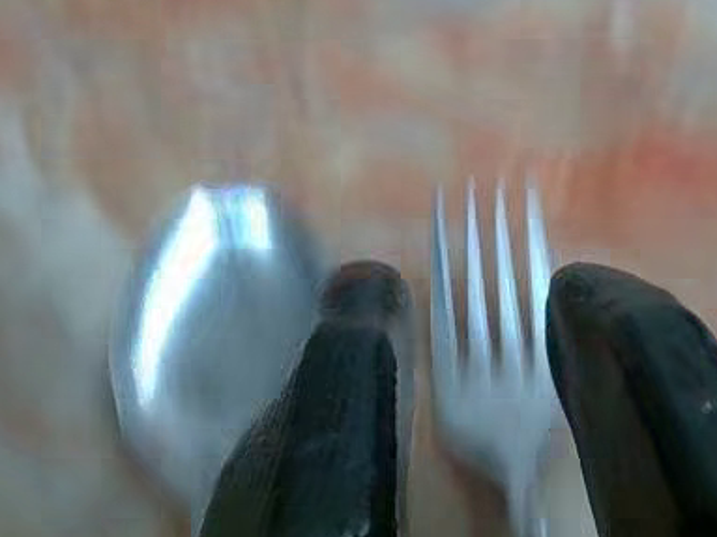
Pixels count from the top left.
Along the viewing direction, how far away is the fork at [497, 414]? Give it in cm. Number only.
12.0
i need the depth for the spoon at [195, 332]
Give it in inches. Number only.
5.3
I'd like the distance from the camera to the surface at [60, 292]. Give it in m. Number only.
0.138
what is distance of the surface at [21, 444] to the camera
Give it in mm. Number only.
119
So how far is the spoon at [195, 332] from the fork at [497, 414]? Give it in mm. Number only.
54
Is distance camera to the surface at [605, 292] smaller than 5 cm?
no
